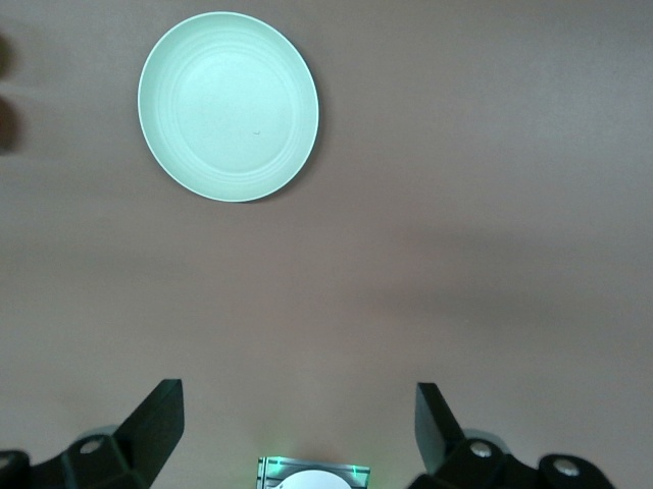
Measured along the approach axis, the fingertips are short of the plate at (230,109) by 0.368 meters.
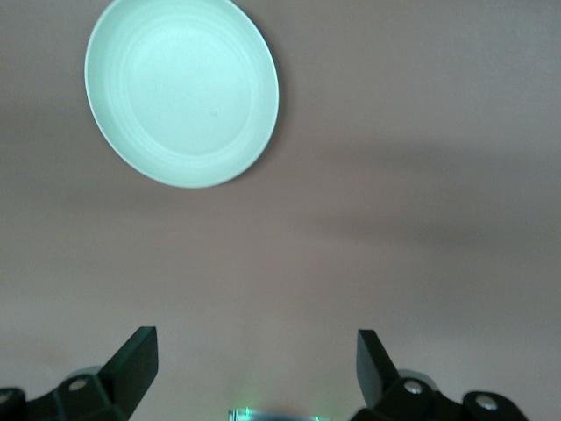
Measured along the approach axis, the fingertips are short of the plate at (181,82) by 0.261 meters.
